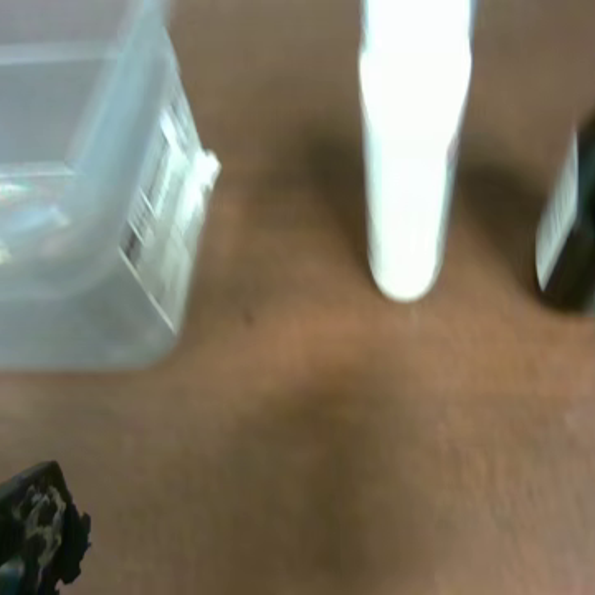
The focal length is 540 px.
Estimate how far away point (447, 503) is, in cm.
18.1
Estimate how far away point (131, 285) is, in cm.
17.7
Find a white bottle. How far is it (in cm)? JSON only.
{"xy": [415, 58], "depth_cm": 14.2}
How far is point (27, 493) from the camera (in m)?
0.08
